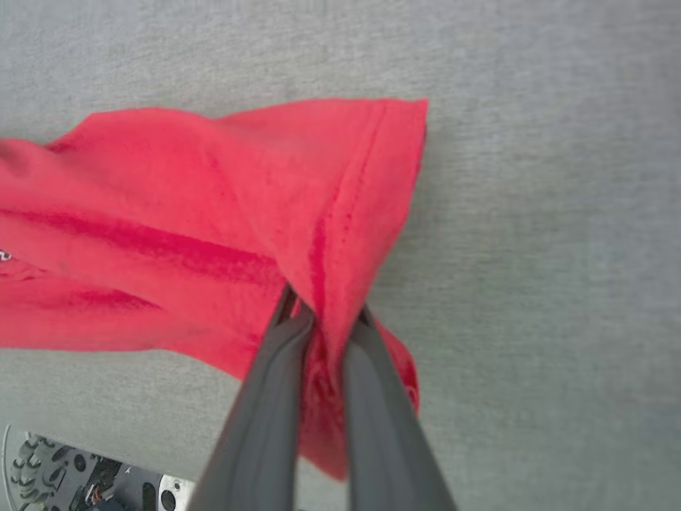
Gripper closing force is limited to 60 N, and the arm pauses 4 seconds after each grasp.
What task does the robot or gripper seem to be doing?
Gripping and handling red cloth

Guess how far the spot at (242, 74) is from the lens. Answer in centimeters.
15.5 cm

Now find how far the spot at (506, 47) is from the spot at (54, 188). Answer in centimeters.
22.8 cm

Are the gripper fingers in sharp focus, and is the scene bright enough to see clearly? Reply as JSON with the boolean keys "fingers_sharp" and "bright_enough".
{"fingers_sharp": false, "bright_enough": true}

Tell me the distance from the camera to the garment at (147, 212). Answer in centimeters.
16.5 cm

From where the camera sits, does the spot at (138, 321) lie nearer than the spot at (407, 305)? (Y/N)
N

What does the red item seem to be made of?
Soft fabric

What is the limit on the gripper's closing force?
60 N

